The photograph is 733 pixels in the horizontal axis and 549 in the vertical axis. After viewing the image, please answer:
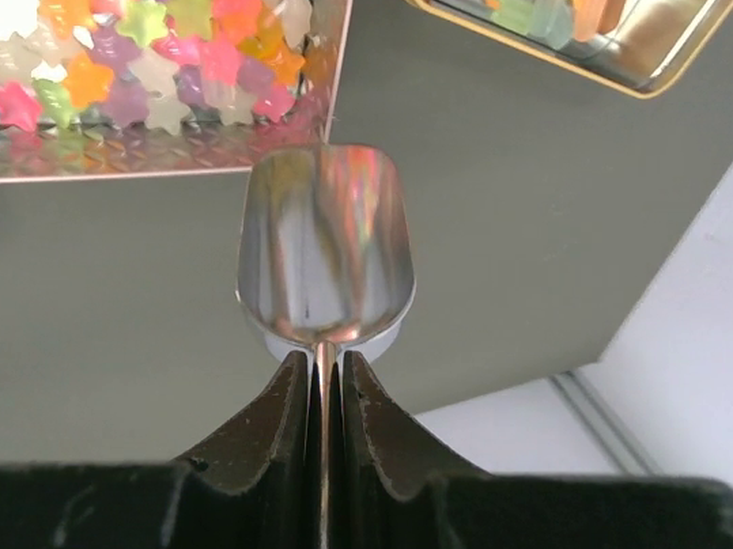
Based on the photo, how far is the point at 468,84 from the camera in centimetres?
30.8

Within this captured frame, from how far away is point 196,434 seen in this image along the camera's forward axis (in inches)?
17.03

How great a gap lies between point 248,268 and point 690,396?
54.1 cm

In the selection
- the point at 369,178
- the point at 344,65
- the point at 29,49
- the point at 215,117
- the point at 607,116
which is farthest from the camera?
the point at 607,116

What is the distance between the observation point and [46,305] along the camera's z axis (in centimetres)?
29.3

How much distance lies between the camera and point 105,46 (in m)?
0.211

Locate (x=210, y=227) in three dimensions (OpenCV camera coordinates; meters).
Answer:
(-0.090, -0.027, 0.303)

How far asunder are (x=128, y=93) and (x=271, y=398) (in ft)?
0.589

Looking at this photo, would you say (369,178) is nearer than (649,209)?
Yes

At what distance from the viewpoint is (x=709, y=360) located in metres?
0.523

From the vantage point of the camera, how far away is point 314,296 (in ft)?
0.512

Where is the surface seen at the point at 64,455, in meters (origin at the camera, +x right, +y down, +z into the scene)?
(-0.229, 0.137, 0.386)

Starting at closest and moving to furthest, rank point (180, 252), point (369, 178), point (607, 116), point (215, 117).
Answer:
point (369, 178) → point (215, 117) → point (180, 252) → point (607, 116)

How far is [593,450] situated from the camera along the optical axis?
613 millimetres

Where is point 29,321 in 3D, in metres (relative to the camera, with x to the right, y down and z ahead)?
(-0.195, 0.027, 0.295)

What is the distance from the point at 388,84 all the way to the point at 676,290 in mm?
410

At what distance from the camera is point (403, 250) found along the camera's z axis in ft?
0.568

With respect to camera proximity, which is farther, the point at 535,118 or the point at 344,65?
the point at 535,118

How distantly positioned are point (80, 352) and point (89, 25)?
204mm

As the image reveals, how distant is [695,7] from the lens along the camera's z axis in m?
0.289

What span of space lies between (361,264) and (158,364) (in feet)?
0.827

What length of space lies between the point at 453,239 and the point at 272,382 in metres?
0.297

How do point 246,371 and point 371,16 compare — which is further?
point 246,371
